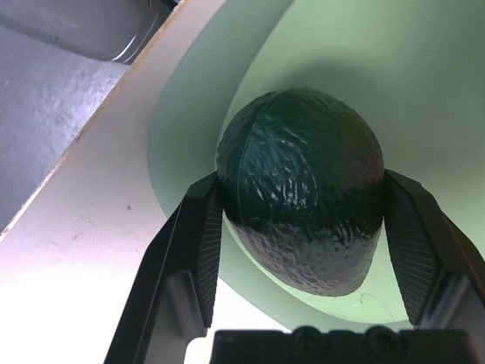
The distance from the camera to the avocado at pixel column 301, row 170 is 98 mm.
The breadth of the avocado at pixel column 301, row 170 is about 52 mm.
